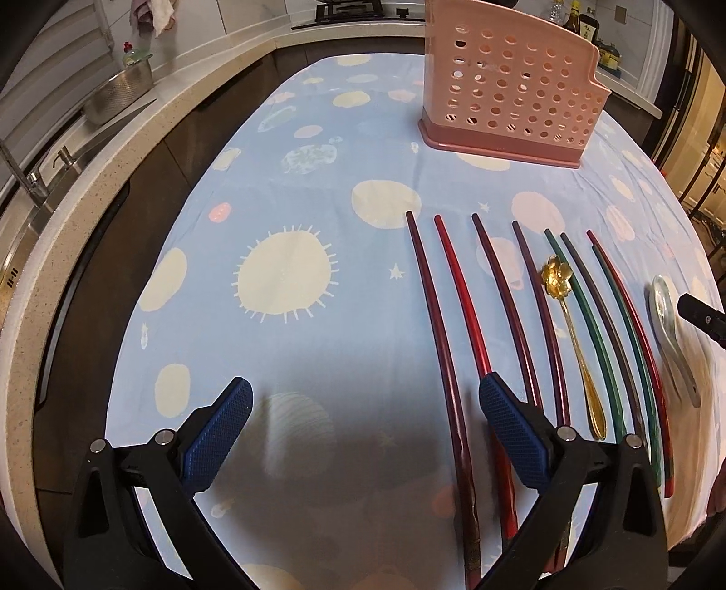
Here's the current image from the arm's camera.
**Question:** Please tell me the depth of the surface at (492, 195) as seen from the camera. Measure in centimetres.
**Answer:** 19.1 centimetres

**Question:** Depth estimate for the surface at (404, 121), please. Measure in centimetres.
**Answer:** 24.9 centimetres

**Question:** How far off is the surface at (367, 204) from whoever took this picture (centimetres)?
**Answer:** 19.0 centimetres

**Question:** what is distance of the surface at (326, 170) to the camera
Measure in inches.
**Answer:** 8.3 inches

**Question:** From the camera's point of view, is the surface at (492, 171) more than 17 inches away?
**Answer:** no

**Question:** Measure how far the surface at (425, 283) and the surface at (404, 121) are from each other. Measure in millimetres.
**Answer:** 197 millimetres

